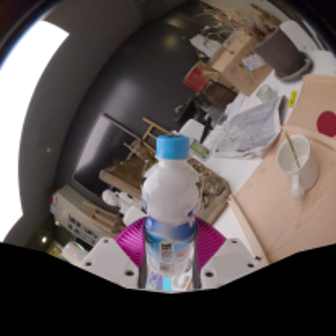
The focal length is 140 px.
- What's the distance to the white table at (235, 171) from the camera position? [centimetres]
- Approx. 45.3 centimetres
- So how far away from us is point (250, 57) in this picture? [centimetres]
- Approx. 48.1 centimetres
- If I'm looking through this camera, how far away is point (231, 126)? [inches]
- Approx. 25.6 inches
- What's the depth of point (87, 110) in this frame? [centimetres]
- Approx. 222.5 centimetres
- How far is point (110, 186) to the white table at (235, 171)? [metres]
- Approx. 2.544 metres
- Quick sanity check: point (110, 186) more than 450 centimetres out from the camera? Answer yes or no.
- No
